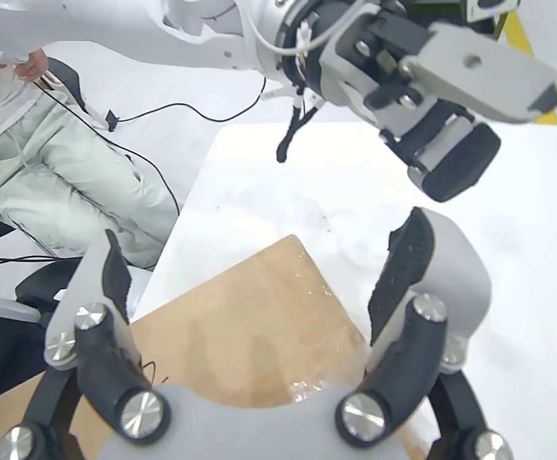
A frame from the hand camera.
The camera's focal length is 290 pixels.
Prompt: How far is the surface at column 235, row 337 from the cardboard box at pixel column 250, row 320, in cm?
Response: Approximately 1.5 cm.

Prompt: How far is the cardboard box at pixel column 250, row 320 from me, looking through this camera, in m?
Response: Approximately 0.203 m.

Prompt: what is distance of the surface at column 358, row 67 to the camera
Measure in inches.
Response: Approximately 5.7 in.

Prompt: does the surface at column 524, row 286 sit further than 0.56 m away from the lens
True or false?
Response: False.

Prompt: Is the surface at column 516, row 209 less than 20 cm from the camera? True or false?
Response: False.

